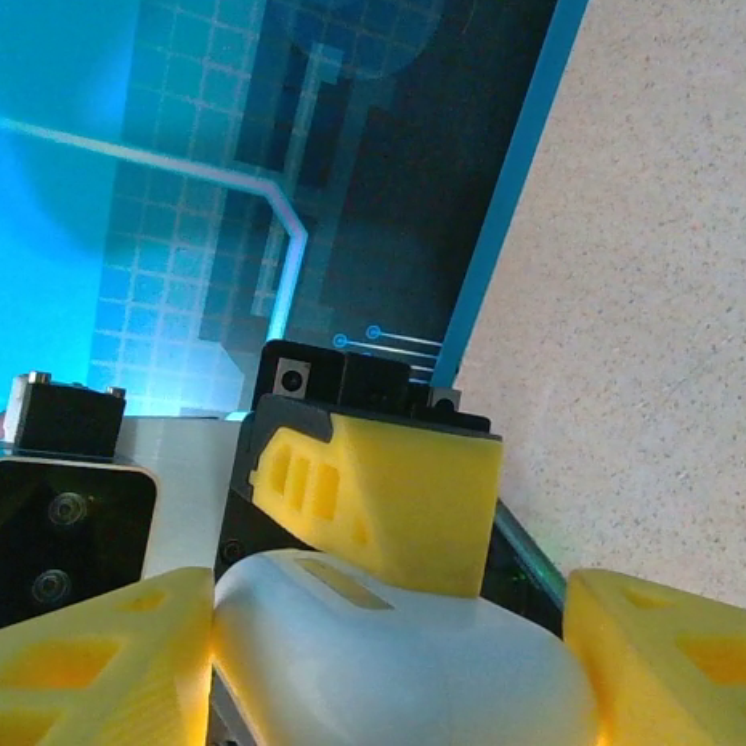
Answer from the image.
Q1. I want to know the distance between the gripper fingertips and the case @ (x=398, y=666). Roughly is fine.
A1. 2cm

